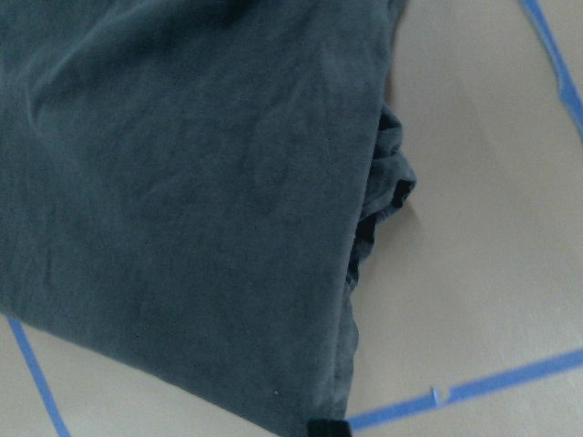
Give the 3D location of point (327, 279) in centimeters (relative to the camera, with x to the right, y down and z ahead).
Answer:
(1.7, 3.1, 20.7)

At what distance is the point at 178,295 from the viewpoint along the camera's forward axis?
0.795 feet

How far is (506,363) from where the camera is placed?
243mm

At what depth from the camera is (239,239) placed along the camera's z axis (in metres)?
0.232

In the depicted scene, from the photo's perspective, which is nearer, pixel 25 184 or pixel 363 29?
pixel 363 29

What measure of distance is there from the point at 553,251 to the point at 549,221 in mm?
17

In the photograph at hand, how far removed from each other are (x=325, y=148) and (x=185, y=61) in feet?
0.347

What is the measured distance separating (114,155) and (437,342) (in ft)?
0.739

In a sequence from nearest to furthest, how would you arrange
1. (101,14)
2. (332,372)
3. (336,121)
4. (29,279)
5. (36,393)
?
(332,372)
(336,121)
(101,14)
(29,279)
(36,393)

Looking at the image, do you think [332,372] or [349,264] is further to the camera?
[349,264]

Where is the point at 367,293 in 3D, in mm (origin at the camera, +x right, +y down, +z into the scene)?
(45, 46, 255)

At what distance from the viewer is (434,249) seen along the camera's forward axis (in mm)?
245

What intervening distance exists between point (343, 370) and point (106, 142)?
19.3cm

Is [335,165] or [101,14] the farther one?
[101,14]

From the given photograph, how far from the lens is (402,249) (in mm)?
248

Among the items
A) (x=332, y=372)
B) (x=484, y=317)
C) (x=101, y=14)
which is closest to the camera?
(x=332, y=372)

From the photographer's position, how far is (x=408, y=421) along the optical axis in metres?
0.257

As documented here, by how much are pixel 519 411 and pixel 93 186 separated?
0.290 m

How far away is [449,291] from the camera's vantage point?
24.5 centimetres

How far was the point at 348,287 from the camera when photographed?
0.752ft

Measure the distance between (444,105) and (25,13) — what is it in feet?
0.906

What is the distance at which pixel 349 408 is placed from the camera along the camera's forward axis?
26.5 cm

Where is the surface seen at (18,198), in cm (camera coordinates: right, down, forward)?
(-18.7, -1.2, 28.7)
